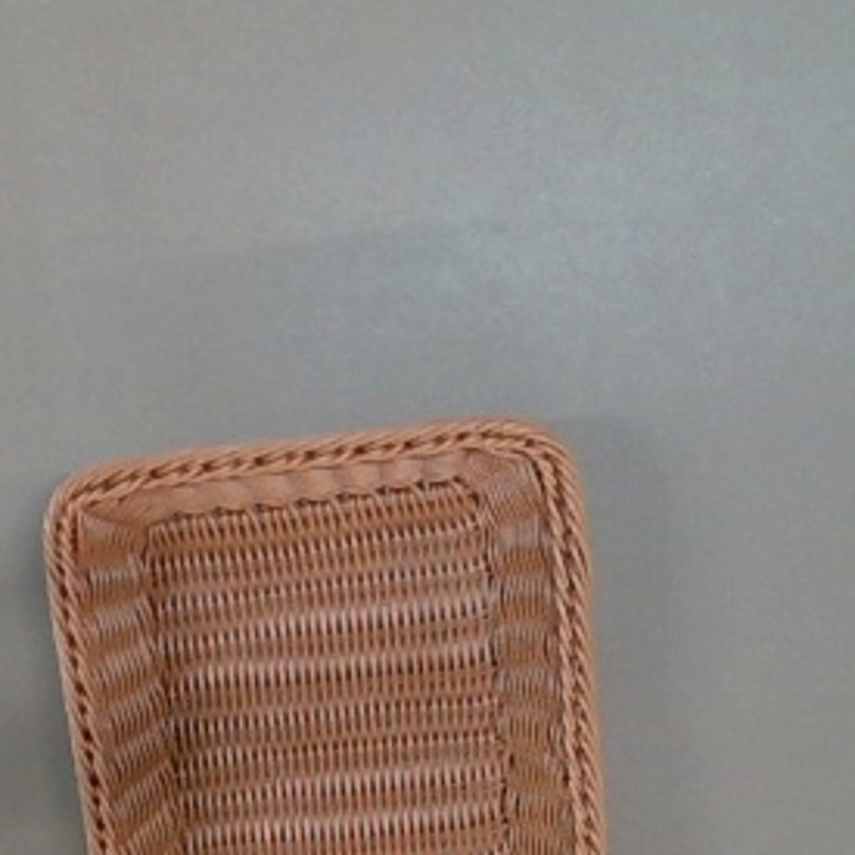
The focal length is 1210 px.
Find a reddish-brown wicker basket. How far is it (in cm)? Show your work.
Pixel: (331, 673)
Edges: (84, 811), (597, 754)
Span in pixels = √((597 − 84)² + (811 − 754)²) = 516 px
Actual span ≈ 24.2 cm
Depth = focal length × actual span / span in pixels = 1210 × 24.2 / 516 = 56.7 cm
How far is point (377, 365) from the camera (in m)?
0.586
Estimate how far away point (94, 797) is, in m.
0.575
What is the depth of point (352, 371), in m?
0.587
